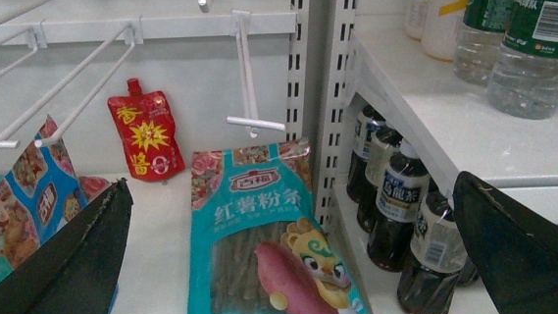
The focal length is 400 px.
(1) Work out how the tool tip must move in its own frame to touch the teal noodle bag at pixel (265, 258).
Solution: Right 6 mm, down 312 mm, forward 234 mm.
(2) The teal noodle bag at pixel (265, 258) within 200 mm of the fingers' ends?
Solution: Nope.
